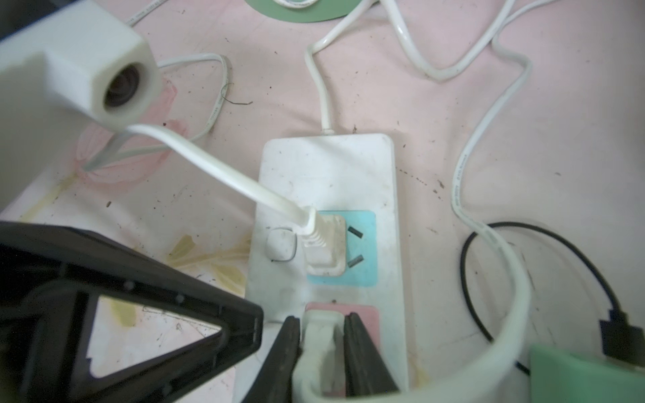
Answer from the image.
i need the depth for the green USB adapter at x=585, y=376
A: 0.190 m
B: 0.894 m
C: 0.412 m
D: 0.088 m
D
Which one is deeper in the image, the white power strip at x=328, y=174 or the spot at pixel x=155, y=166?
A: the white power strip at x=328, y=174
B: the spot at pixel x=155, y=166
B
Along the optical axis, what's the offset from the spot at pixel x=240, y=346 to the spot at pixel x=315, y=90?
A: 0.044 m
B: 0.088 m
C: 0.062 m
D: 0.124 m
B
